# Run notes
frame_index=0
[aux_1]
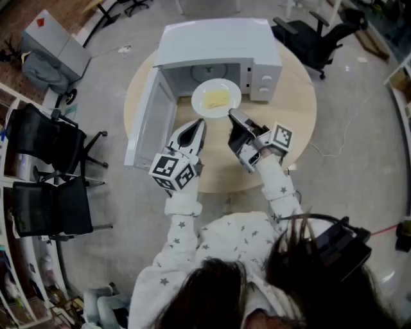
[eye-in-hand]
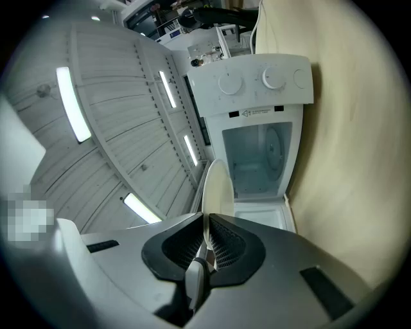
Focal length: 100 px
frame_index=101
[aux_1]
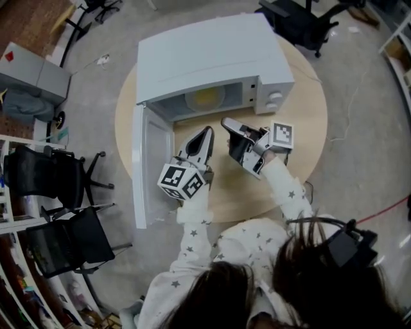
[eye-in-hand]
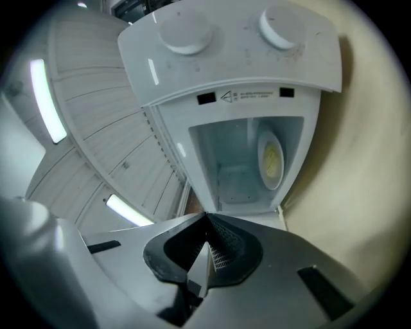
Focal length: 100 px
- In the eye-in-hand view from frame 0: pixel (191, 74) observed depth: 0.13m
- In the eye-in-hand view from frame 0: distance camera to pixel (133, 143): 1.78m
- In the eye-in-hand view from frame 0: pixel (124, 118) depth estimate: 1.57m
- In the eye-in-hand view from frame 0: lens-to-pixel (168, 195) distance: 2.57m
